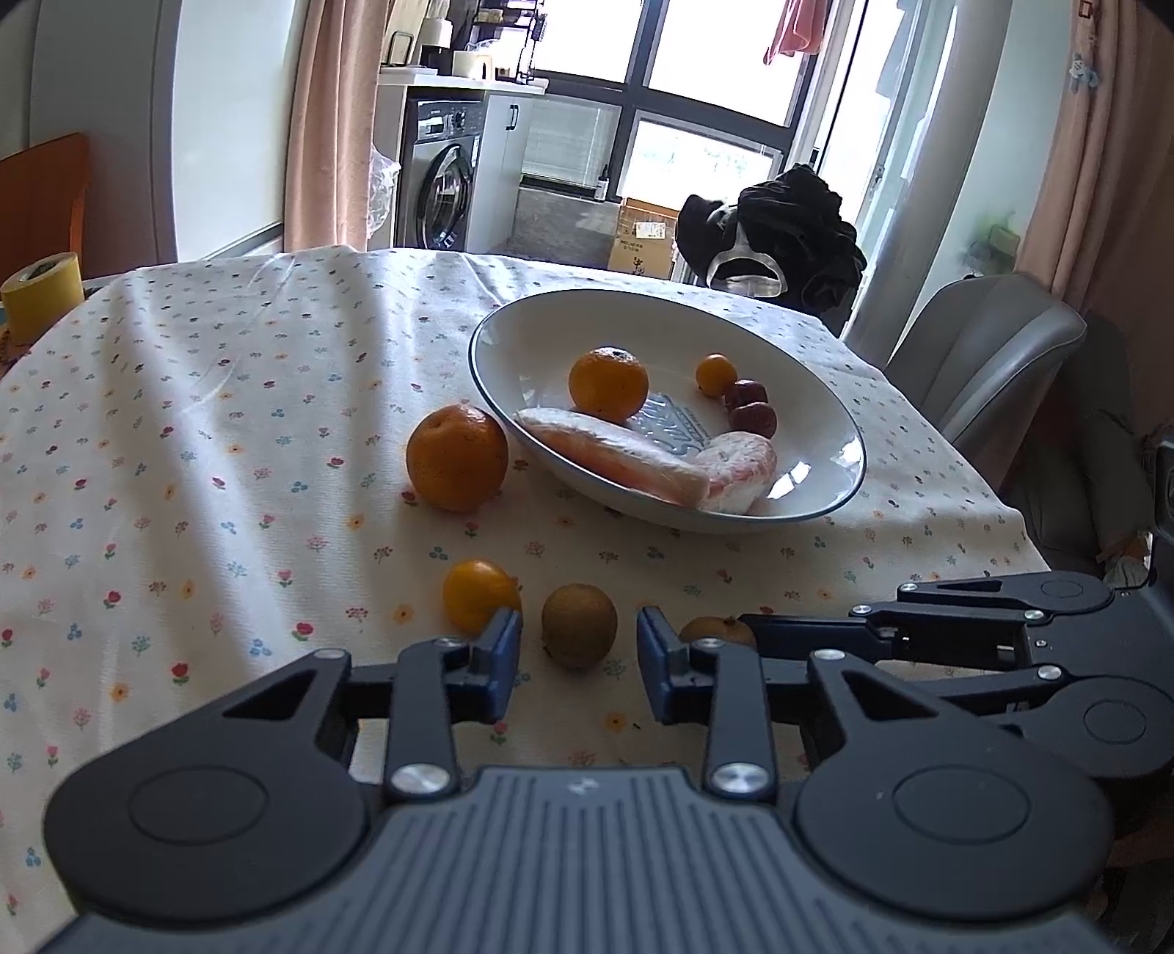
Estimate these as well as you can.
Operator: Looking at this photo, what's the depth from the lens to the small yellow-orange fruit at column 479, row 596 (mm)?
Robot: ~170 mm
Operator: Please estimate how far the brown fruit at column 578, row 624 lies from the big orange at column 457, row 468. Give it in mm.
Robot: ~76 mm
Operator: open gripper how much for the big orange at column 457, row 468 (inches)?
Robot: ~1.6 in
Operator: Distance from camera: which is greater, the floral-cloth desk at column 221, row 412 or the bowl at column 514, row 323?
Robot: The bowl
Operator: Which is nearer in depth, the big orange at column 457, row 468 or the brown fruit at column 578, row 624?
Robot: The brown fruit
